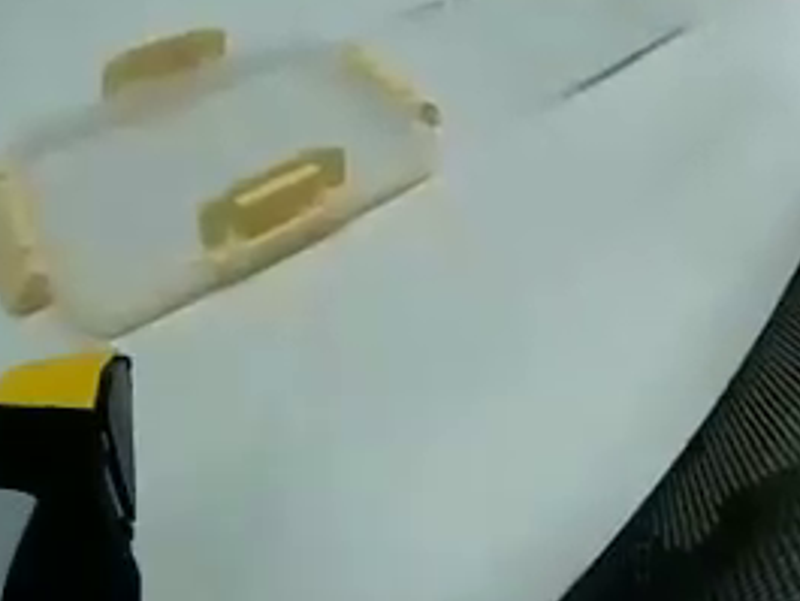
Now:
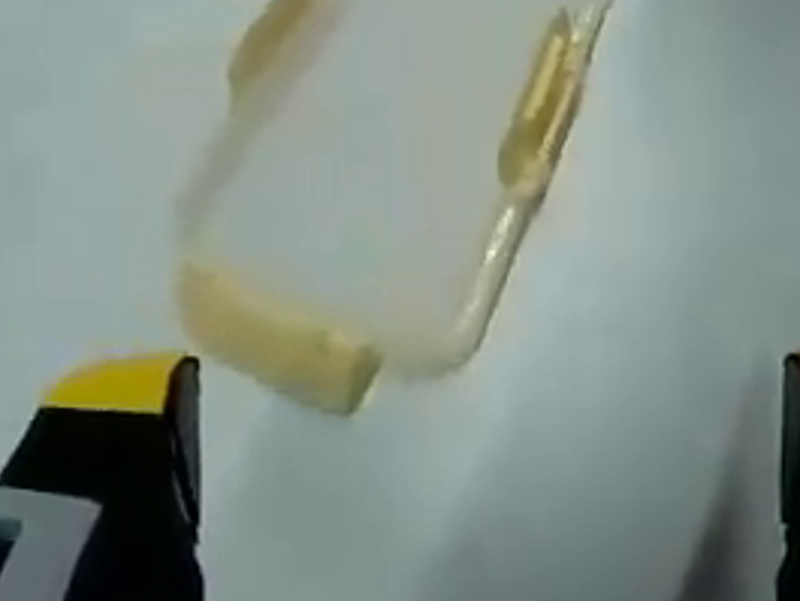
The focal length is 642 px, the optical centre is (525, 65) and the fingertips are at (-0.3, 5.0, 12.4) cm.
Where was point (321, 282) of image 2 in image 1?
[63, 228]
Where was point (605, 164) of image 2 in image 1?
[316, 287]
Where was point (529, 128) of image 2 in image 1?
[239, 213]
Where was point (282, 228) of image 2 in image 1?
[71, 186]
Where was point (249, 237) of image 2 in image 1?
[55, 178]
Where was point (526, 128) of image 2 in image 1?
[236, 211]
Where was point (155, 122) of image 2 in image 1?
[59, 80]
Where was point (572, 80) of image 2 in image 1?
[322, 210]
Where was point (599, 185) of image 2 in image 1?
[297, 299]
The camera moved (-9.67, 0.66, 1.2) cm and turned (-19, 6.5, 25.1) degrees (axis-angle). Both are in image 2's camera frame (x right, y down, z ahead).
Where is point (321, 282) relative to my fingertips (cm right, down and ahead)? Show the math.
Same point in image 1: (63, 228)
Lens distortion: too large to triangulate
Depth ≈ 17.3 cm
Right of the camera ≈ -6.0 cm
Down from the camera ≈ 6.3 cm
Offset = (right, down, depth) − fingertips = (-6.0, 6.3, 17.3) − (-0.3, 5.0, 12.4) = (-5.7, 1.3, 4.9) cm
Would closing now pinch that exact spot? no
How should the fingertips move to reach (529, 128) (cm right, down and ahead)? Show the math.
Same point in image 1: (239, 213)
Lens distortion: significant, but it mostly cancels in the depth
Without the rotation = (239, 213) rotated by (19, -6.5, -25.1) degrees = (212, 129)
Disparity in x = 212 − 529 = -317 px
Pixels from centre = 212 − 525 = -313 px
Depth = (focal length × move right − pixels from centre × move ahead) / disparity = (642 × (-9.67) − (-313) × 1.2) / (-317) = (-6208.14 − (-375.6)) / (-317) = -5832.54 / (-317) = 18.4 cm
Right of the camera = (x − centre x) × depth / focal length = (529 − 525) × 18.4 / 642 = 0.1 cm
Down from the camera = (y − centre y) × depth / focal length = (128 − 65) × 18.4 / 642 = 1.8 cm
Offset = (right, down, depth) − fingertips = (0.1, 1.8, 18.4) − (-0.3, 5.0, 12.4) = (0.4, -3.2, 6.0) cm
Would closing now pinch that exact spot? no
